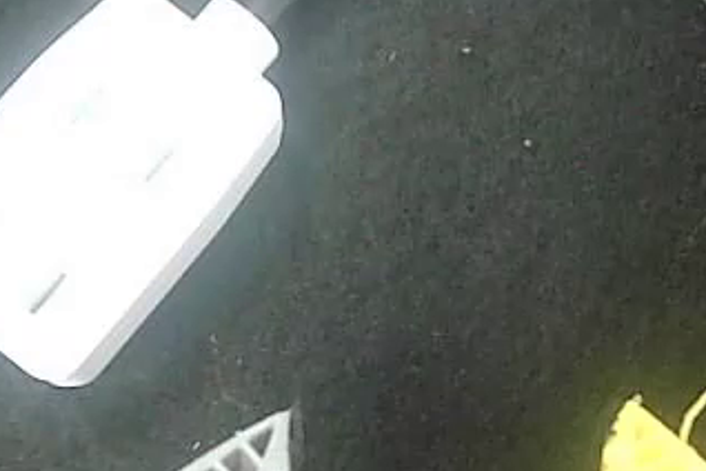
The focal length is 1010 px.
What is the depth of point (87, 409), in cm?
15.1
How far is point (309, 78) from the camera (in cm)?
16.0
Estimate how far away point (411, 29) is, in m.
0.163
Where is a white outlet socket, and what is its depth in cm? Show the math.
Location: (87, 207)
Edges: (9, 88), (200, 252)
Span in pixels = √((200 - 9)² + (252 - 88)²) = 252 px
True span ≈ 3.2 cm
Depth = focal length × true span / span in pixels = 1010 × 3.2 / 252 = 12.8 cm
